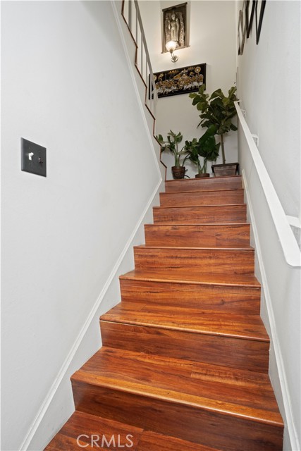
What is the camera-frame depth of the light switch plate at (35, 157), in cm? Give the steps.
Edge pixels: (21, 138), (45, 177)
Actual size parallel to the image plane: about 17.2 cm
Size in the image = sqrt((45 - 21)^2 + (177 - 138)^2) = 46 px
Focal length: about 230 px
Depth = focal length * actual size / size in the image = 230 * 17.2 / 46 = 86.0 cm
